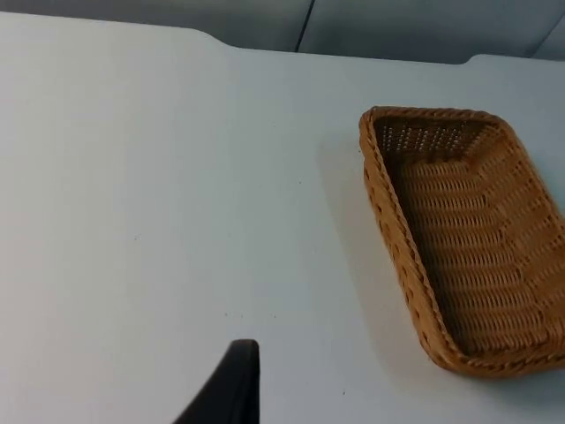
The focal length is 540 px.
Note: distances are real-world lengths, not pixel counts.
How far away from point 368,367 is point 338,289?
7.9cm

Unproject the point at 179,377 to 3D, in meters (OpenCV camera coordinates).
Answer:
(-0.085, 0.125, 0.438)

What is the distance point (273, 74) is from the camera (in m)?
0.687

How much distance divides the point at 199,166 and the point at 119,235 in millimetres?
117

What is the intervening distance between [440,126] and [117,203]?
36.2 cm

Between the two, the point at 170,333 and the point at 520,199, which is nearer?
the point at 170,333

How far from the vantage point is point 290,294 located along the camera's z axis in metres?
0.507

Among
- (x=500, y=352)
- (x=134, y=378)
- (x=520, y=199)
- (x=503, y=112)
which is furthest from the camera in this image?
(x=503, y=112)

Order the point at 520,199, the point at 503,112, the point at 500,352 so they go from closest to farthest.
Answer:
the point at 500,352
the point at 520,199
the point at 503,112

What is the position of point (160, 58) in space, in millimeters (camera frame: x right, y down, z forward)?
(-150, -195, 652)

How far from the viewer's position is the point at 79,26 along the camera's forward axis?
64.9 centimetres

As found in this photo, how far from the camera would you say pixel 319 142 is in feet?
2.086

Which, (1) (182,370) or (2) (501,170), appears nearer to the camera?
(1) (182,370)

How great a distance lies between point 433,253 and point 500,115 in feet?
0.968

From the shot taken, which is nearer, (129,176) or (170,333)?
(170,333)

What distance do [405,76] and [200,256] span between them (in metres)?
0.420

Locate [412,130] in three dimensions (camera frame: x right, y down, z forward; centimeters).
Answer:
(14.2, -10.3, 60.9)

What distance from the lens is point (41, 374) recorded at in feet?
1.356

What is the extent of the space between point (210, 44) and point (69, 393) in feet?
1.495

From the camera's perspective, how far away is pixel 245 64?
685 mm

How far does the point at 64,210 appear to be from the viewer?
19.70 inches

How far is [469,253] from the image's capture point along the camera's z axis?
1.909 feet

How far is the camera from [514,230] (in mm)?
610
